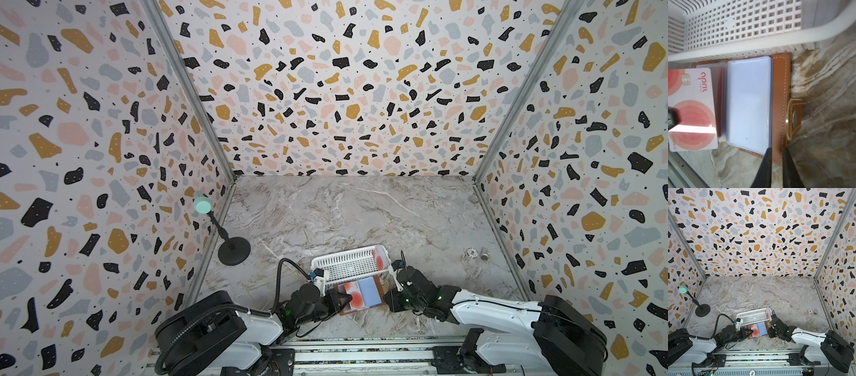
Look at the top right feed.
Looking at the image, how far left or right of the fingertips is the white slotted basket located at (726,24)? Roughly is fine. Left: 7 cm
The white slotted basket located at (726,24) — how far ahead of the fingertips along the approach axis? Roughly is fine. 10 cm
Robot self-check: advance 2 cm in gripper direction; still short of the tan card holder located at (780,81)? Yes
